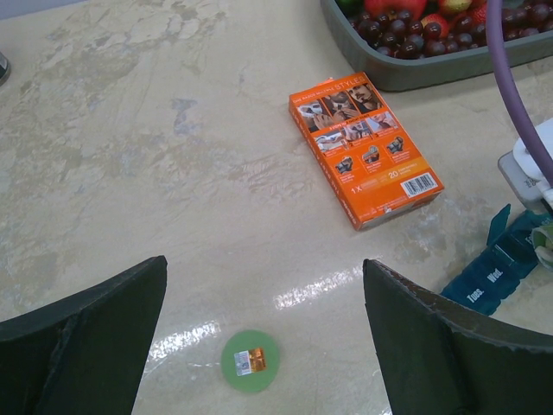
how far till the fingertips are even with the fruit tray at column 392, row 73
28.9 centimeters

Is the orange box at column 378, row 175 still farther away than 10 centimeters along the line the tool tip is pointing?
Yep

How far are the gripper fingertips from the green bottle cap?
17.2 centimeters

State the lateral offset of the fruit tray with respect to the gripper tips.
13.6 centimeters to the right

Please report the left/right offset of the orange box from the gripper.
11.0 centimeters to the right

